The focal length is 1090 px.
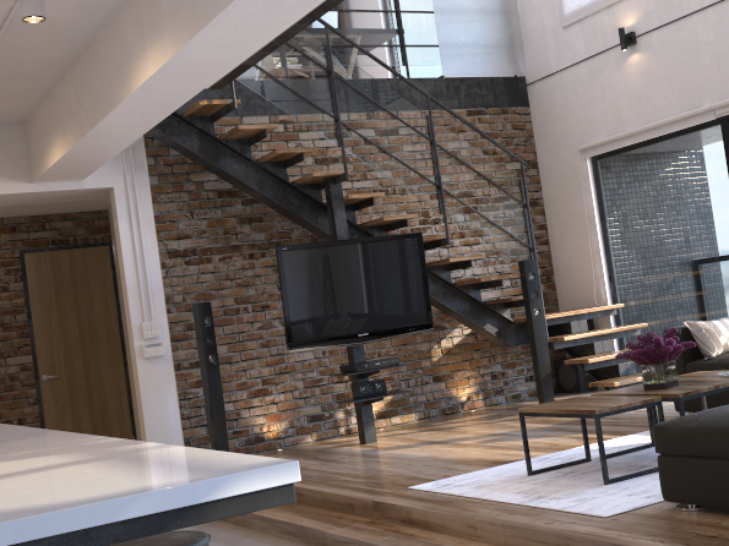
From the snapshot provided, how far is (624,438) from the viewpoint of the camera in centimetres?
635

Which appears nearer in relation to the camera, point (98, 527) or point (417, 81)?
point (98, 527)

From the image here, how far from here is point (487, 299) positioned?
9624 millimetres

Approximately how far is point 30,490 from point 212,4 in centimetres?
287

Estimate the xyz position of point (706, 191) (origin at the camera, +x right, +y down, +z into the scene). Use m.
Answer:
(2.65, -0.63, 8.29)

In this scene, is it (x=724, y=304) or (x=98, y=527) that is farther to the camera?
(x=724, y=304)

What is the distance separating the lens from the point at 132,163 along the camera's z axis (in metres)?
8.29

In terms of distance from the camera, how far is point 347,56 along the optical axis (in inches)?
368

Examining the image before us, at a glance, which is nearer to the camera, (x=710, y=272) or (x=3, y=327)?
(x=710, y=272)

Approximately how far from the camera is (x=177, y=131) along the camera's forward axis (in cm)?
800

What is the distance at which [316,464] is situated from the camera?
7303 mm

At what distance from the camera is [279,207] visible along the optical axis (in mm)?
8273

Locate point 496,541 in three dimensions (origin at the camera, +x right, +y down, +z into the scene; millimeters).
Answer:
(559, 1134, 4566)

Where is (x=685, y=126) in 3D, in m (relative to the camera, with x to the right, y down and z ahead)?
(2.49, -1.14, 8.30)

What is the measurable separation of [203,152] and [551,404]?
368cm

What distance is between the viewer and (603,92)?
29.9 feet

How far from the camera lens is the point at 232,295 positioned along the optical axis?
8553mm

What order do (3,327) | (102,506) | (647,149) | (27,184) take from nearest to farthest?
(102,506)
(27,184)
(647,149)
(3,327)

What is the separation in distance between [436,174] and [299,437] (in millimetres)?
2357

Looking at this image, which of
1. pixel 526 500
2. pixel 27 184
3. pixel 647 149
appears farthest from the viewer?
pixel 647 149

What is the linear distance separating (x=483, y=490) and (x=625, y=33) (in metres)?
4.87

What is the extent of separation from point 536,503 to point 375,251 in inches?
140

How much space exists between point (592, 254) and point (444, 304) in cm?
158
